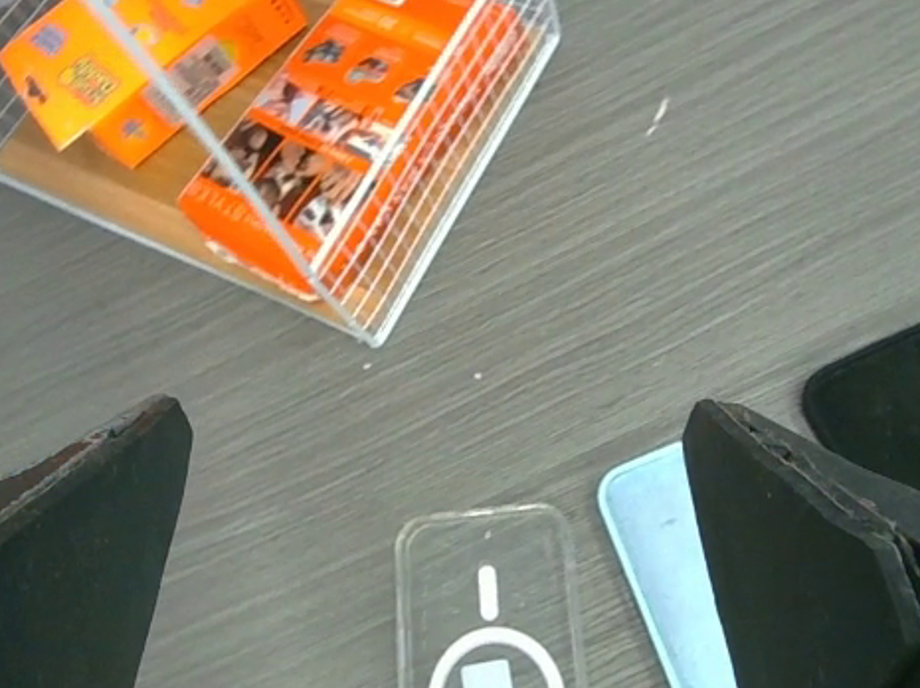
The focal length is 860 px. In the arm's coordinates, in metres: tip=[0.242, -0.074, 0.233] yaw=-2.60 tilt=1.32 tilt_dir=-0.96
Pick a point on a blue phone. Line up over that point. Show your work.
Blue phone: at (667, 617)
Spot straight below the gripper: (602, 583)
Gap right in the image ~ 0.024 m
Gap up in the image ~ -0.014 m
Image right, in the arm's axes = (cos(yaw), sin(yaw)) = (cos(-2.60), sin(-2.60)) = (-0.857, -0.516)
Image up, in the arm's axes = (-sin(yaw), cos(yaw)) = (0.516, -0.857)
Move = gap right * image right + gap up * image up = 0.024 * (-0.857, -0.516) + (-0.014) * (0.516, -0.857) = (-0.028, 0.000) m
Goal = tip + move = (0.242, -0.074) + (-0.028, 0.000) = (0.214, -0.074) m
Distance to move = sqrt((-0.028)**2 + 0.000**2) = 0.028 m
Lined up before the move (within 0.02 m)? 0.028 >= 0.02, so no
